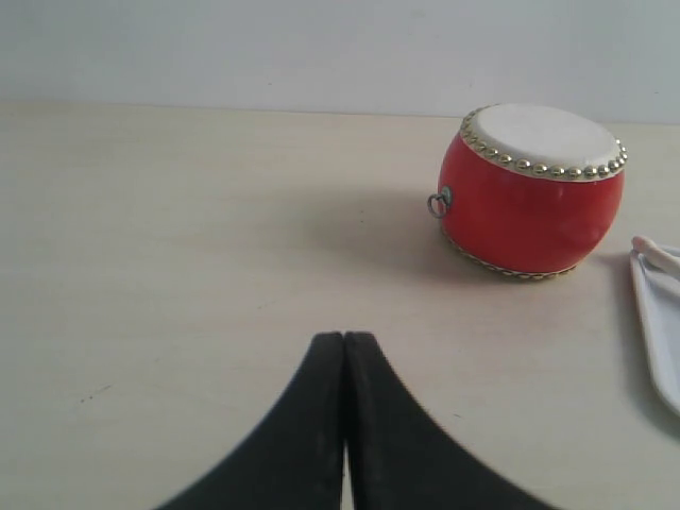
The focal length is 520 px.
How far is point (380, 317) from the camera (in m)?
0.374
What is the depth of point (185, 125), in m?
0.607
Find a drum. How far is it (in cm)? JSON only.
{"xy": [525, 201], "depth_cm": 37.1}
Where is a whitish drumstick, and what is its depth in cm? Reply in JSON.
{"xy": [660, 259], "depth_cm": 42.5}
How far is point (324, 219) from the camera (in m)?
0.470
